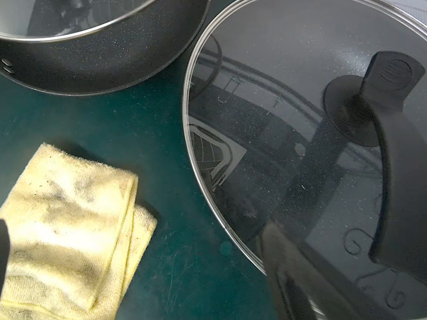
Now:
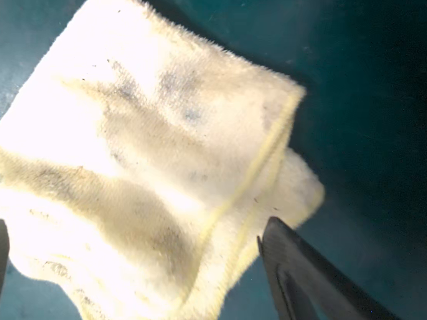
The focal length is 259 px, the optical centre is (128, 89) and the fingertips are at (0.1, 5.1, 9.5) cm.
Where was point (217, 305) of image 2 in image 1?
[117, 302]
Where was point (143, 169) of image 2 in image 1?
[70, 235]
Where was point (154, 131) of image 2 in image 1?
[74, 213]
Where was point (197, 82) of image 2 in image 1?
[92, 182]
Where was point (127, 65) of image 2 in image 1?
[57, 182]
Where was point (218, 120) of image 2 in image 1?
[102, 199]
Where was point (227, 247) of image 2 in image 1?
[119, 268]
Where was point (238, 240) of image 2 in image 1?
[123, 262]
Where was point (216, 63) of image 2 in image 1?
[99, 171]
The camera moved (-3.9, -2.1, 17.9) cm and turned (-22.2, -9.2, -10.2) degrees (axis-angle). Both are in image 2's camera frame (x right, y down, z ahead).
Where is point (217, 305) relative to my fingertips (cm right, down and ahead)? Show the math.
Match in image 1: (117, 302)
Lens distortion: small
Corrected for the turn = (117, 302) rotated by (22.2, 9.2, 10.2) degrees = (135, 169)
Shift in y = 169 - 305 = -136 px
Pixels from centre = 169 - 89 = 80 px
Depth = (focal length × move down - pixels from centre × move ahead) / shift = (259 × (-2.1) - 80 × 17.9) / (-136) = (-543.9 - 1432) / (-136) = -1975.9 / (-136) = 14.5 cm
Right of the camera ≈ 5.0 cm
Down from the camera ≈ 11.4 cm
From the fingertips = (right, down, depth) - fingertips = (5.0, 11.4, 14.5) - (0.1, 5.1, 9.5) = (4.9, 6.3, 5.0) cm
Is that point where the fingertips would close? no
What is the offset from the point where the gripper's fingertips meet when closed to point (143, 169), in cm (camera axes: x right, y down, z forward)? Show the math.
Match in image 1: (70, 235)
Lens distortion: small, but non-square pixels can throw off triangulation
Depth by eye ≈ 14.6 cm
Right of the camera ≈ 0.9 cm
Down from the camera ≈ 4.3 cm
From the fingertips = (right, down, depth) - fingertips = (0.9, 4.3, 14.6) - (0.1, 5.1, 9.5) = (0.8, -0.8, 5.1) cm
Is that point where the fingertips would close? no
